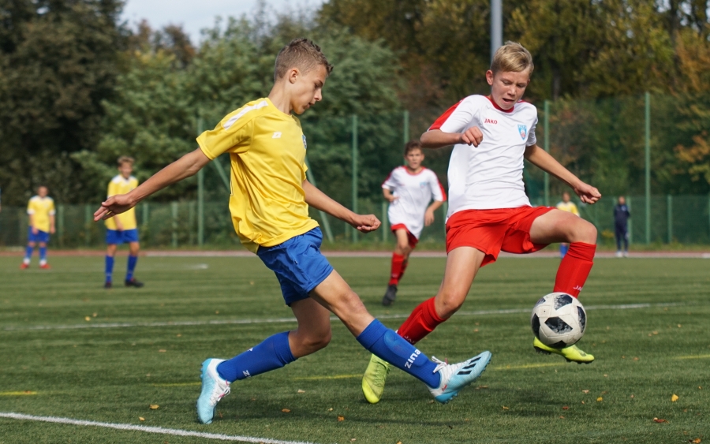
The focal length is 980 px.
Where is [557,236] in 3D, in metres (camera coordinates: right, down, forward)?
(1.20, 0.09, 5.84)

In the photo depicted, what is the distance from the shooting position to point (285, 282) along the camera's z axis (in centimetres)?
500

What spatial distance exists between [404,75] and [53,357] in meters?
41.8

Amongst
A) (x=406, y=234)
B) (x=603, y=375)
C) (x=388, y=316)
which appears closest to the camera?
(x=603, y=375)

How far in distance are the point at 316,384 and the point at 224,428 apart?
1.39 metres

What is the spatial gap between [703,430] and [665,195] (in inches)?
1076

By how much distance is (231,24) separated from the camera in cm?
4459

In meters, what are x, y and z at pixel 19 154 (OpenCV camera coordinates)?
(-16.27, -3.29, 47.62)

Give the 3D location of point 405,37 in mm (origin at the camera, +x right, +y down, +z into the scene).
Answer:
(2484, -9154, 48719)

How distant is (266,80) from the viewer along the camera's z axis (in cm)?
4178

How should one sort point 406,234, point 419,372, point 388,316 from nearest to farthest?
1. point 419,372
2. point 388,316
3. point 406,234

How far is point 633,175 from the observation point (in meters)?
31.1

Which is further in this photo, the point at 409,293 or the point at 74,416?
the point at 409,293

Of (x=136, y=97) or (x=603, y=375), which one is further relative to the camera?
(x=136, y=97)

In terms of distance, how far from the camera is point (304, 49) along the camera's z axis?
5.02 meters

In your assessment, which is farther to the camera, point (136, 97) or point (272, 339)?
point (136, 97)

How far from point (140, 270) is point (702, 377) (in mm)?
17553

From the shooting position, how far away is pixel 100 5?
158 ft

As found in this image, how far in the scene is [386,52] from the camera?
138 feet

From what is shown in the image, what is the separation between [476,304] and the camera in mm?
11984

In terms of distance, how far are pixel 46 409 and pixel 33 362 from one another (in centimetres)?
208

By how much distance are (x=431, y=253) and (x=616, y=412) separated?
85.3 feet

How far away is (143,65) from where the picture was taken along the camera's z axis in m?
44.9
